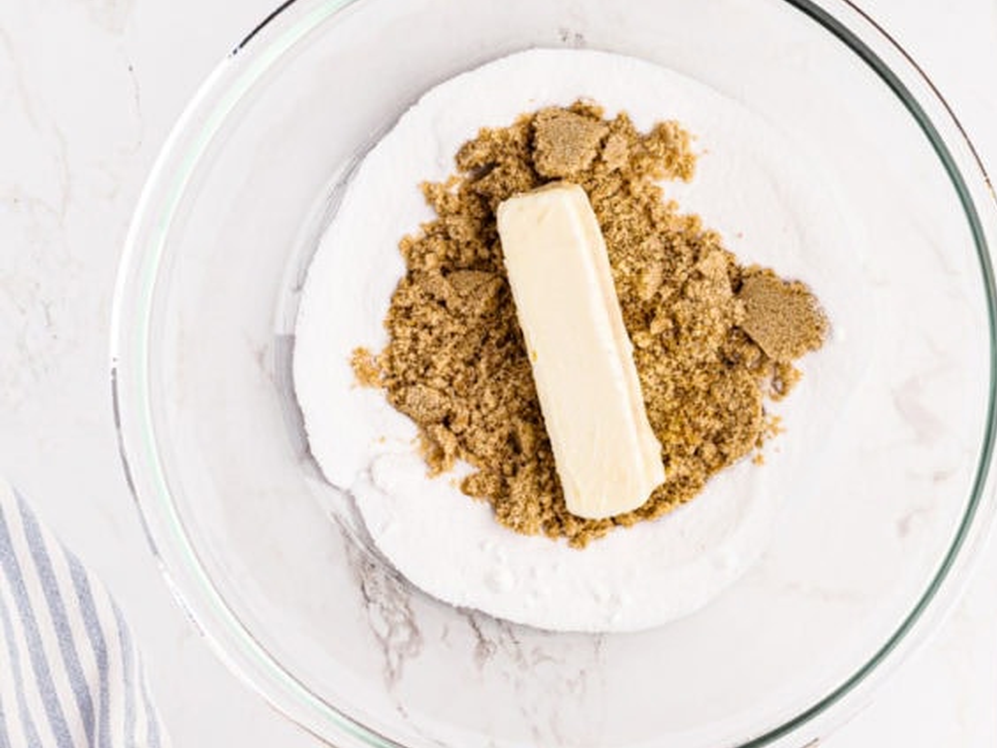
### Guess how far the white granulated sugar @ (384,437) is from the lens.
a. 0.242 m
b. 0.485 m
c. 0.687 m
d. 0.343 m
c

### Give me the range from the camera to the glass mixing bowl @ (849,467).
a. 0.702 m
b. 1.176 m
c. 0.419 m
a

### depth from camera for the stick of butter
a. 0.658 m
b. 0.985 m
a

